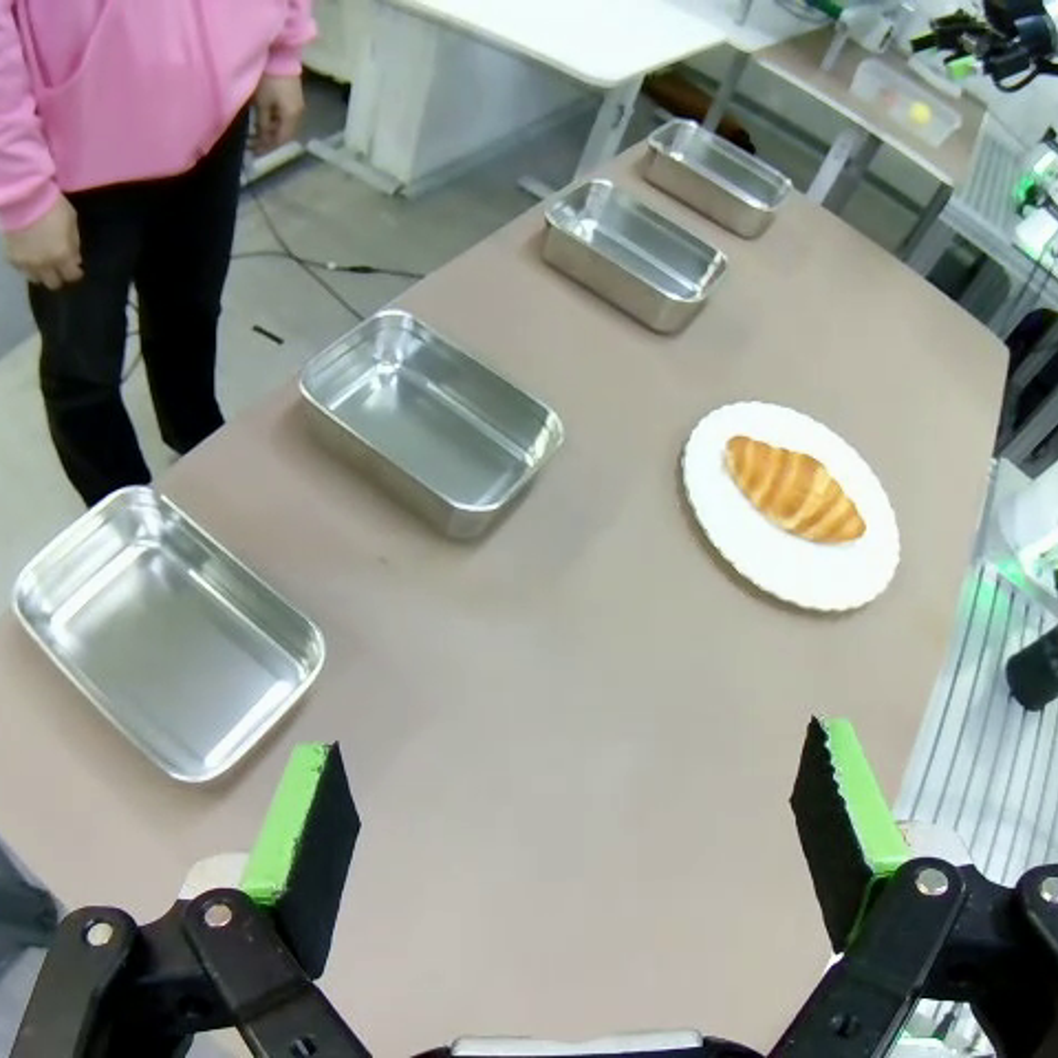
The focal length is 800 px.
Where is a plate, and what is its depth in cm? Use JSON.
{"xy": [810, 574], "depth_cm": 65.7}
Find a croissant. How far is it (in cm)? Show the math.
Position in the image: (790, 486)
Opposite edges: (739, 436), (844, 541)
Span in pixels = √((844 - 739)² + (541 - 436)²) = 148 px
True span ≈ 13.5 cm
Depth = focal length · true span / span in pixels = 800 · 13.5 / 148 = 73.0 cm
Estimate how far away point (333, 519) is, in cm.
57.7
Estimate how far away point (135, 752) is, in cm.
44.5
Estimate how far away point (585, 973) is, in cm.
44.7
